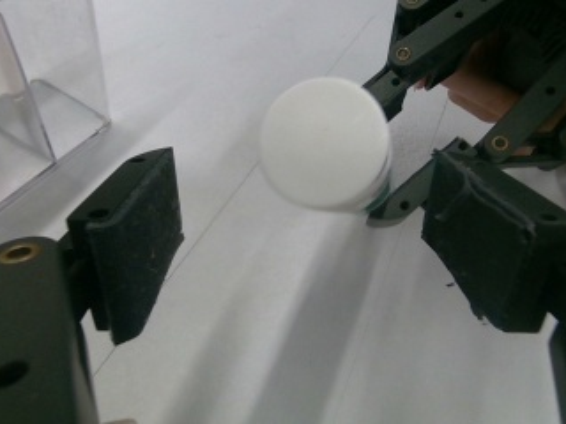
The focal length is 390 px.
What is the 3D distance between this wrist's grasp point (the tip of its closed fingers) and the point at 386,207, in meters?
0.037

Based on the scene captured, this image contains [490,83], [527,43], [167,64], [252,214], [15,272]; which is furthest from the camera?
[167,64]

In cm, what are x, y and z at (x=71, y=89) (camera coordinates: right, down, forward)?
(-10.0, -5.8, 17.9)

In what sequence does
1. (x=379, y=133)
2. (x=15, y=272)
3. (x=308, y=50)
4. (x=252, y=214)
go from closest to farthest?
1. (x=15, y=272)
2. (x=379, y=133)
3. (x=252, y=214)
4. (x=308, y=50)

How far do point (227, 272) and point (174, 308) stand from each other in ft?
0.096

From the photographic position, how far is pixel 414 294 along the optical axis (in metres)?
0.201

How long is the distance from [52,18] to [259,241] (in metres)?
0.129

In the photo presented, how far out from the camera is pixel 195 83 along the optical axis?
255mm

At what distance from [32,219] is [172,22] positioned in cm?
19.0

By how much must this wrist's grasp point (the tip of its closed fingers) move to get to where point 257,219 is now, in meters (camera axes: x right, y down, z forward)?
(-0.017, 0.009, 0.097)

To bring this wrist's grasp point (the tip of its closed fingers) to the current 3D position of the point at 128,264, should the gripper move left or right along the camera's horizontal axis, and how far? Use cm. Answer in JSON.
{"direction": "left", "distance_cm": 3.6}

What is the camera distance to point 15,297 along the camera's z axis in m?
0.062

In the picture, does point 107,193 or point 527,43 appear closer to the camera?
point 107,193

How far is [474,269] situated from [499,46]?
0.125m

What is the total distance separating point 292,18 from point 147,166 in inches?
11.40

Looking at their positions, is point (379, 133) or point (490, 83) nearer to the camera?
point (379, 133)

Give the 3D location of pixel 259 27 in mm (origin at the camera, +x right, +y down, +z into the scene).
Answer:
(-20, -152, 314)

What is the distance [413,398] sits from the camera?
0.558ft

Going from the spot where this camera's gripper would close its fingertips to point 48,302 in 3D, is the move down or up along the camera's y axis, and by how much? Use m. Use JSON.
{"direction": "down", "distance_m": 0.019}

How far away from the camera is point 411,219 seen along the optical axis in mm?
231

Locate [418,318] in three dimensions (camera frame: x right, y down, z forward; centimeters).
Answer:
(6.8, 5.4, 19.3)

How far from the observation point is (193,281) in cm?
17.7

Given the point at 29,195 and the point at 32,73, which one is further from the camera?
the point at 29,195

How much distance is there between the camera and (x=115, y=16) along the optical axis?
27.7cm

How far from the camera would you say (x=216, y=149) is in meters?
0.226

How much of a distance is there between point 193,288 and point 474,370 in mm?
140

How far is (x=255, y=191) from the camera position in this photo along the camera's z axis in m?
0.216
